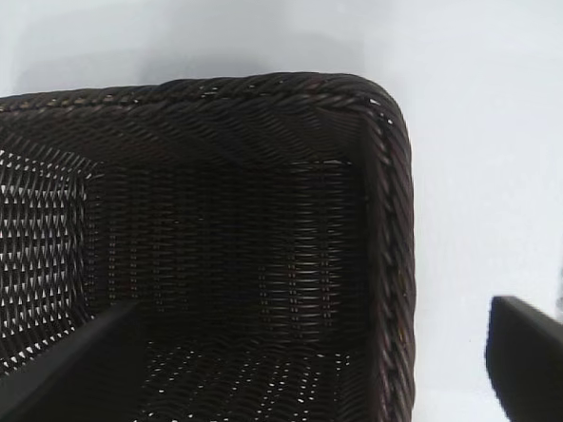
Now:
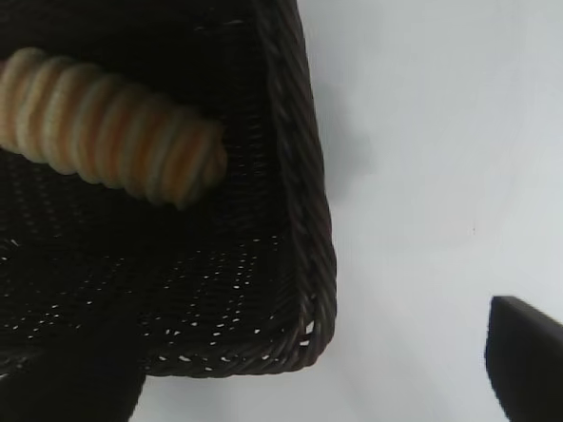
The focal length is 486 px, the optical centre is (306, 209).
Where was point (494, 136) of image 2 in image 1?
[547, 294]
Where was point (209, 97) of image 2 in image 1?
[294, 219]
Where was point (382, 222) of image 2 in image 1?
[434, 357]
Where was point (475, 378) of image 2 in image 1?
out of view
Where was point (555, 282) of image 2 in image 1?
out of view
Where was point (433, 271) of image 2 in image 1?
[478, 414]
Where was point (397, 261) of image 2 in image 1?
[443, 399]
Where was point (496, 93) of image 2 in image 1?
[552, 256]
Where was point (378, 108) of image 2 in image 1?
[442, 251]
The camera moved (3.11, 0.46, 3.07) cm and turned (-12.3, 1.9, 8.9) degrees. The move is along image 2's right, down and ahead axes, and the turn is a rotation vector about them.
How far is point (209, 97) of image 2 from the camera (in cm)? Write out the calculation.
In image 1: (294, 219)
Lens distortion: small
Without the rotation = (294, 219) rotated by (12.3, -1.9, -8.9) degrees = (271, 117)
Parallax in x = 271 - 209 = 62 px
Pixels from centre = 271 - 306 = -35 px
Depth = (focal length * move right - pixels from centre * move ahead) / parallax = (486 * 3.11 - (-35) * 3.07) / 62 = (1511.46 - (-107.45)) / 62 = 1618.91 / 62 = 26.1 cm
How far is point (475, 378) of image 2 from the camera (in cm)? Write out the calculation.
In image 1: out of view, so can't triangulate
Depth by eye ~ 28.6 cm
